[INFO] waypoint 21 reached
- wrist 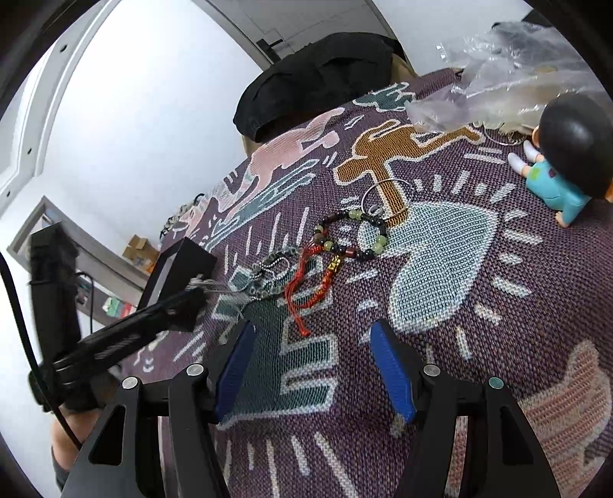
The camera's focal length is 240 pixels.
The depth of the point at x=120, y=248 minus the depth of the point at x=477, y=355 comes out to 2.08 metres.
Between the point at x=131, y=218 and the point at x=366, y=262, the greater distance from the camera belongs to the point at x=131, y=218.
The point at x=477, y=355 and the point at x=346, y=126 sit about 0.36 metres from each other.
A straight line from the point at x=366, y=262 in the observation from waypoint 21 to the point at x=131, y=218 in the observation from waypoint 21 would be 2.60 metres long.
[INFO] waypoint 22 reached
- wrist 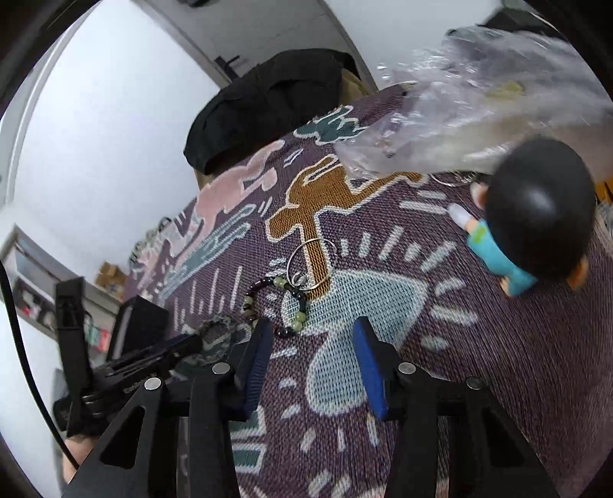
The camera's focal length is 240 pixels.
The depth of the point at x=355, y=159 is 0.19 metres.
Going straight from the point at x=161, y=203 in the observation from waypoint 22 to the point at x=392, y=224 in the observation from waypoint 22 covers 1.98 metres.
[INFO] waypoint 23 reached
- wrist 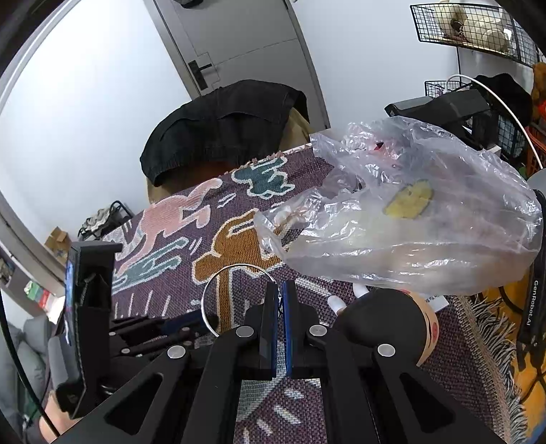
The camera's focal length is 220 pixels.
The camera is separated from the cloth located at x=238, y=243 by 0.29 metres.
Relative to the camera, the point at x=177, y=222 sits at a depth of 0.40 metres.
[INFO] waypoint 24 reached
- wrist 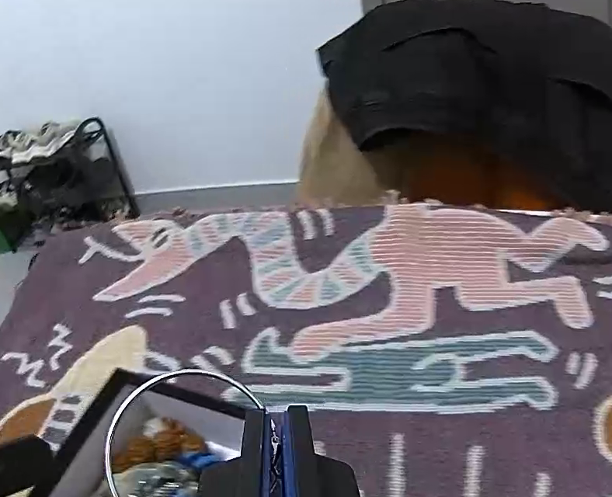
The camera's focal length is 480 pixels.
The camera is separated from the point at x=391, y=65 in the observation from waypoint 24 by 0.54 metres.
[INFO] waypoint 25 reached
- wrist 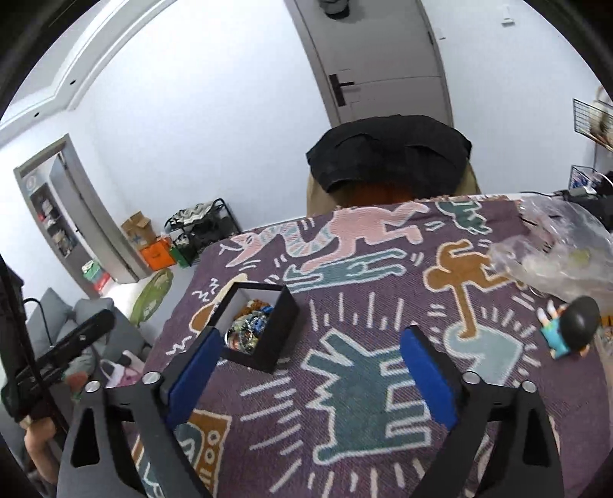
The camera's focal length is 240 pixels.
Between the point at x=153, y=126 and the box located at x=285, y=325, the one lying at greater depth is the point at x=153, y=126.
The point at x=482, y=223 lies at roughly 0.37 metres from the camera.
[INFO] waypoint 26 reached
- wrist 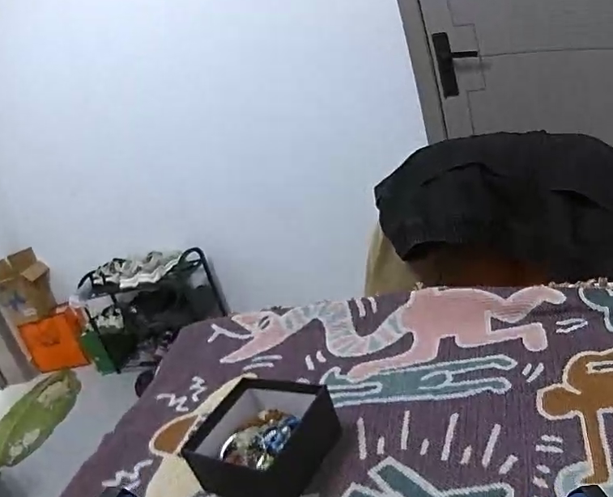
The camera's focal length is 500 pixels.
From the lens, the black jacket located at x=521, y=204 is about 0.76 metres away.
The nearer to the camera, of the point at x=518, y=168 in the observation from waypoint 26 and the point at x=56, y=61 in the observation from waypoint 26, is the point at x=518, y=168 in the observation from waypoint 26.
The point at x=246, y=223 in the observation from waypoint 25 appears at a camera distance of 2.03 metres.
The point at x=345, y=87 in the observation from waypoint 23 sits 1.03 metres from the camera.
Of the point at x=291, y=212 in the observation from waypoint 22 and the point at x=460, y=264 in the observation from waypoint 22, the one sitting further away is the point at x=291, y=212 in the observation from waypoint 22.
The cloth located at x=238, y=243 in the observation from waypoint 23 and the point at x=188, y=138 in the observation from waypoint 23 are 0.41 metres apart.
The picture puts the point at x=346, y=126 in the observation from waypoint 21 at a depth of 0.33 metres.
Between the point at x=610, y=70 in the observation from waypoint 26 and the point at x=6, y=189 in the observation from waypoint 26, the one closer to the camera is the point at x=610, y=70 in the observation from waypoint 26.
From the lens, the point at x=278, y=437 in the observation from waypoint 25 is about 0.22 metres away.
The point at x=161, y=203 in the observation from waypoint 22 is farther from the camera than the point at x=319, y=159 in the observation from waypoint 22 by 1.32 metres.
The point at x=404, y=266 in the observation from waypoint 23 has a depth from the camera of 0.12 metres.
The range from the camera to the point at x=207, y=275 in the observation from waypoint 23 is 0.27 metres.
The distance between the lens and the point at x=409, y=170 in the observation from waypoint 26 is 0.87 metres.
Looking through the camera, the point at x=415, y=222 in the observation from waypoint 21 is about 0.17 metres away.
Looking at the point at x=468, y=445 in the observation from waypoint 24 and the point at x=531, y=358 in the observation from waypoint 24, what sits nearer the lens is the point at x=468, y=445 in the observation from waypoint 24.
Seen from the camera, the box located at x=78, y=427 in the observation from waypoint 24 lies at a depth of 0.23 metres.
